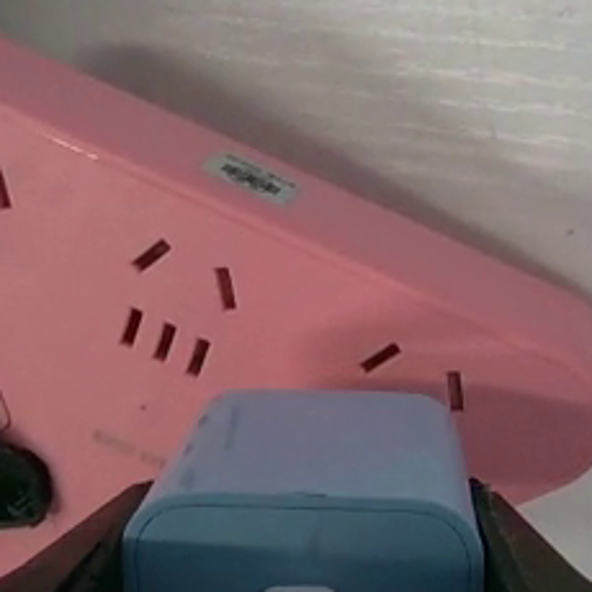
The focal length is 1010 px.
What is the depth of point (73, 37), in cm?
22.1
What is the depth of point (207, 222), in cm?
16.4
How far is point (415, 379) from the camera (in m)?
0.168
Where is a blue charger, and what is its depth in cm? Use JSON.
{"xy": [294, 490], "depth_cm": 11.8}
